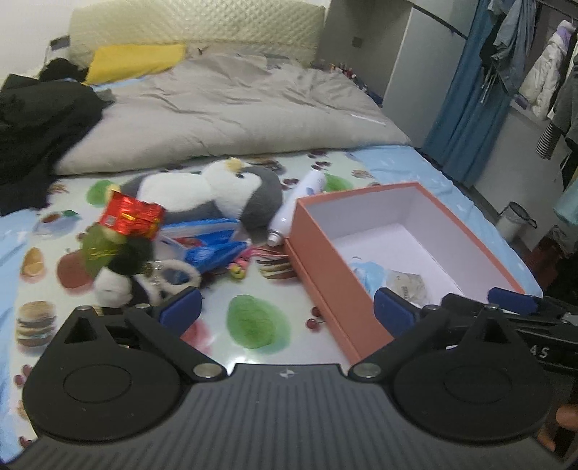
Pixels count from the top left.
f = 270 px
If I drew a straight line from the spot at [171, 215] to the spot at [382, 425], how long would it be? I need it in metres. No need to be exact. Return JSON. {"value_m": 0.39}
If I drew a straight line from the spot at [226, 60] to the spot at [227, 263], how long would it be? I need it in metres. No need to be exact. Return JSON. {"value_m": 0.97}
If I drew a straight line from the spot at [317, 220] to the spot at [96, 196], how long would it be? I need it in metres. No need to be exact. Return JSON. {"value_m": 0.49}
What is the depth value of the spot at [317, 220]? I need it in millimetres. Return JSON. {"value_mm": 473}
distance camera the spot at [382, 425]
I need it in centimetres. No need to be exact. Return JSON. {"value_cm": 4}
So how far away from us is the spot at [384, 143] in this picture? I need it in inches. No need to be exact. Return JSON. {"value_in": 37}
